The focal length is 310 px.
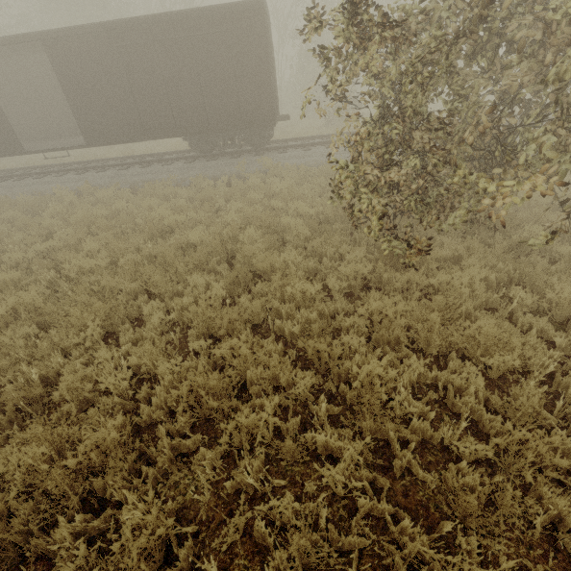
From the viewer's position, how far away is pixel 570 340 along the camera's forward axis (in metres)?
4.17

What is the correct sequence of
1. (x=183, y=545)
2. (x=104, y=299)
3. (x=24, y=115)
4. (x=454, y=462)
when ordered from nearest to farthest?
1. (x=183, y=545)
2. (x=454, y=462)
3. (x=104, y=299)
4. (x=24, y=115)

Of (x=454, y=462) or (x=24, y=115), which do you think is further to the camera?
(x=24, y=115)

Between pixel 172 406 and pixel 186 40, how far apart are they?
12389 mm

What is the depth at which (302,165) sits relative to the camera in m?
11.1

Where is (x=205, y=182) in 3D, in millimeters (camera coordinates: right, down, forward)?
(-3000, -3849, 11574)

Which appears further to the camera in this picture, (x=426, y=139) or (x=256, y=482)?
(x=426, y=139)

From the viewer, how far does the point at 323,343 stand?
14.1ft

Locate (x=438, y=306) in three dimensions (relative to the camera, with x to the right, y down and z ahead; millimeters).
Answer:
(2345, 322, 4711)

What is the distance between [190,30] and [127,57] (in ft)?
8.31

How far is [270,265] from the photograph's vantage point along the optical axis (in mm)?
6513

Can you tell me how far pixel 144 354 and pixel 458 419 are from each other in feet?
13.9

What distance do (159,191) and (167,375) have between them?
8.71 metres

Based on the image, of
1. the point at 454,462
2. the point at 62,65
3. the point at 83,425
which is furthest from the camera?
the point at 62,65

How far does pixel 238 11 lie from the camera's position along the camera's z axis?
409 inches

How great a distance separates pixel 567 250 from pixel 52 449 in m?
8.58

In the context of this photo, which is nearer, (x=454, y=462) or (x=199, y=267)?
(x=454, y=462)

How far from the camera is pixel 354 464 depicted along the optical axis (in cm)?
331

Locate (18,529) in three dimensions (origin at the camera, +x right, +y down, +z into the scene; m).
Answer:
(-2.63, 2.41, 2.96)

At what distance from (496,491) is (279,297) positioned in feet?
12.9

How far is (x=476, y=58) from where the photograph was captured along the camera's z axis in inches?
210

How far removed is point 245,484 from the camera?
311 cm

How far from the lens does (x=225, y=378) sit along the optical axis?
434 centimetres
